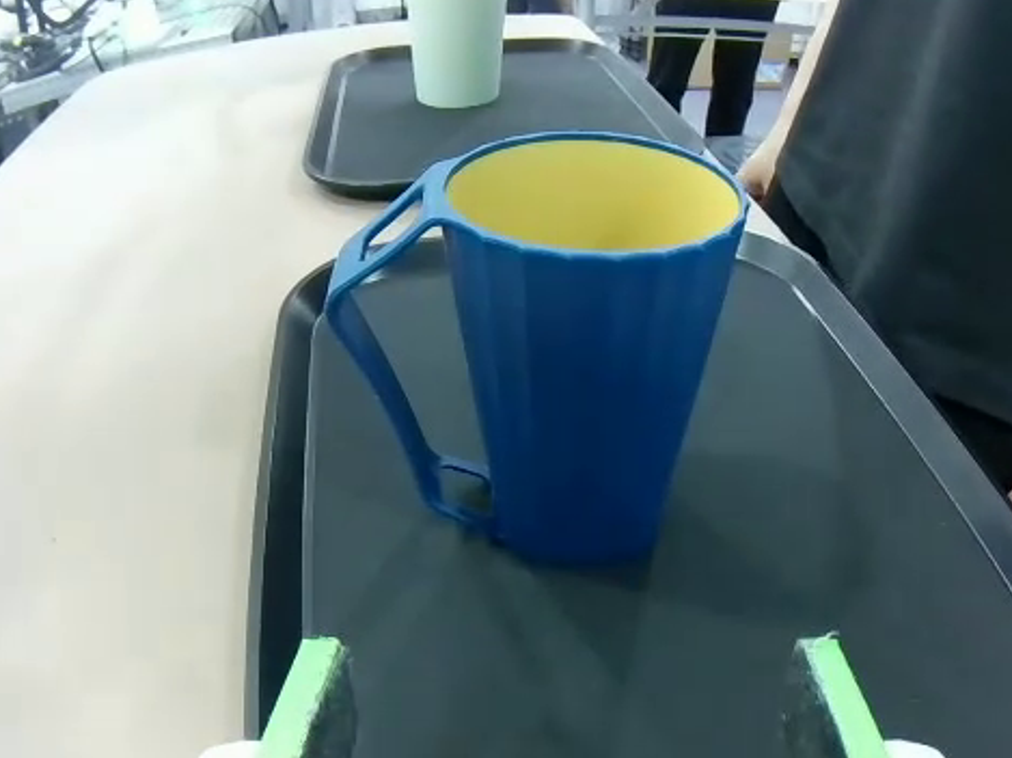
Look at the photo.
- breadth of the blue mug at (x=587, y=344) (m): 0.102
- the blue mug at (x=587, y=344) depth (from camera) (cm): 18.3
